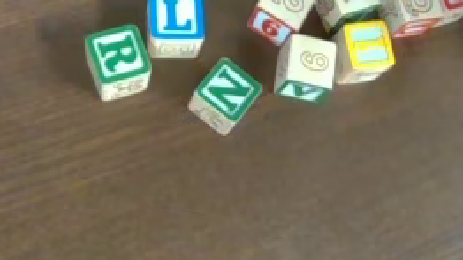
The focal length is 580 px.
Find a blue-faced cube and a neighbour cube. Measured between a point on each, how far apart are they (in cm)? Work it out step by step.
Blue-faced cube: at (177, 13), depth ≈ 33.3 cm
Neighbour cube: at (228, 91), depth ≈ 33.4 cm
Difference in the image plane ≈ 5.4 cm
Depth difference = 33.4 - 33.3 = 0.1 cm
Straight-line distance = √(difference in the image plane² + depth difference²) = √(5.4² + 0.1²) = 5.4 cm
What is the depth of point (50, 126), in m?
0.335
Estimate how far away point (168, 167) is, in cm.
34.9
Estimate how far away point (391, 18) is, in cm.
38.7
